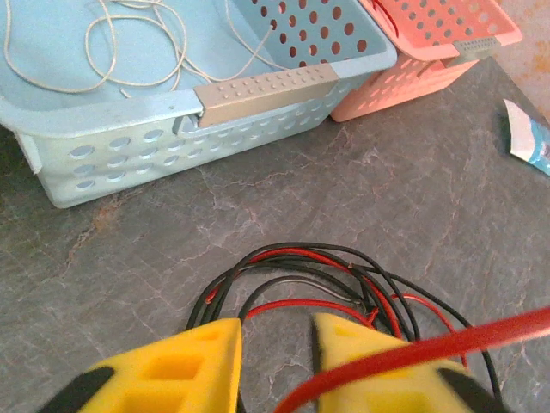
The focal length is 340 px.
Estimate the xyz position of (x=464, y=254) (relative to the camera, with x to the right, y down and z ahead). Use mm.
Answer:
(160, 39, 278)

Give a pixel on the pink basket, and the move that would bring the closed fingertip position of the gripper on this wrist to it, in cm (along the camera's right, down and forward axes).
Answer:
(404, 77), offset (10.0, -13.3, 16.1)

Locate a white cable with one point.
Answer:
(113, 52)

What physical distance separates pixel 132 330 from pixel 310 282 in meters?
0.103

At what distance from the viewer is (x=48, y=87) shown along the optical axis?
192mm

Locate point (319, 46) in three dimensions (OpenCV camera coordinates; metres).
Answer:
(0.035, -0.117, 0.246)

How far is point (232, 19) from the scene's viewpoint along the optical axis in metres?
0.285

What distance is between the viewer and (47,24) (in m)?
0.212

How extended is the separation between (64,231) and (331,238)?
0.519ft

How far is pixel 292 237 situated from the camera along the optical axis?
219 mm

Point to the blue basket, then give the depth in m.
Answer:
(104, 158), 0.145 m

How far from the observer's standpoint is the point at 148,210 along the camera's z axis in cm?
19.0

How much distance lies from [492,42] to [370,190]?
0.529ft

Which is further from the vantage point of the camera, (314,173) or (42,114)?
(314,173)

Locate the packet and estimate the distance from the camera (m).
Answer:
(528,138), 0.383 m

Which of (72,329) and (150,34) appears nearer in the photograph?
(72,329)

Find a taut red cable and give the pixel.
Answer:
[447,345]

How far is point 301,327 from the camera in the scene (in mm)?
195

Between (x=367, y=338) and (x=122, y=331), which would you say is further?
(x=122, y=331)

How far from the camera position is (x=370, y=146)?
290 millimetres

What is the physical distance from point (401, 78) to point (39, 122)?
23.7 cm

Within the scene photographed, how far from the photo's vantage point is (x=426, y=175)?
30.4cm
